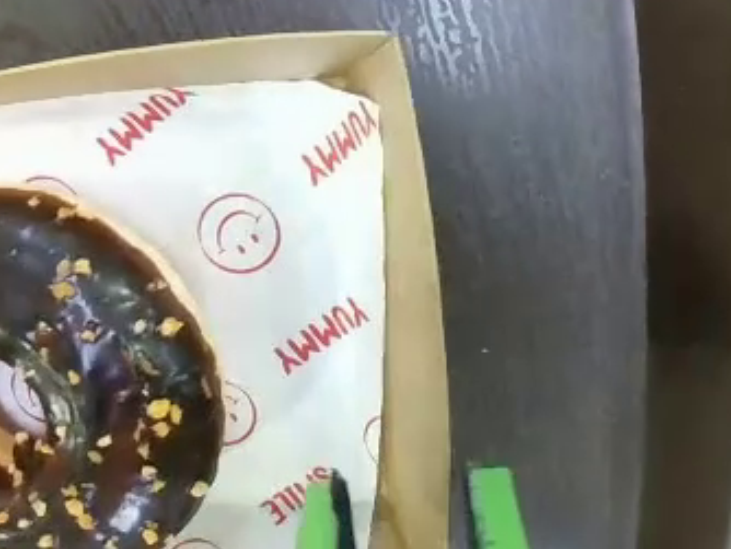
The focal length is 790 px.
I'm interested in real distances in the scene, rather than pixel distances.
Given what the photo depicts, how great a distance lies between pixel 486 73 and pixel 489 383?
80 millimetres

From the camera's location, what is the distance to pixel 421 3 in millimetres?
176

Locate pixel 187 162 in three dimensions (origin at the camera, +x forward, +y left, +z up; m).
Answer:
(0.159, 0.037, 0.023)

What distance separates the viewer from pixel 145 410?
148 millimetres

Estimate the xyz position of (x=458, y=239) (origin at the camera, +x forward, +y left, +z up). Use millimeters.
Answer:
(193, -23, 9)

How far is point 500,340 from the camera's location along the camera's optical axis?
201 mm

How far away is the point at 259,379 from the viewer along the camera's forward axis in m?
0.171

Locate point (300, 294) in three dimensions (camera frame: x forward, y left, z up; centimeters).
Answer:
(16.8, 1.4, -0.4)

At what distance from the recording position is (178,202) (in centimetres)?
16.1

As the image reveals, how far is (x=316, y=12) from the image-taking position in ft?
0.578

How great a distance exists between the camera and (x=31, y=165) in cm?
15.9

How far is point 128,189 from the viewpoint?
0.159 metres

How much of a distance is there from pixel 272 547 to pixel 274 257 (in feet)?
0.225

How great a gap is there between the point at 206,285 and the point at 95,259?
2.9cm

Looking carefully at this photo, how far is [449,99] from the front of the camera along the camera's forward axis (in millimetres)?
183
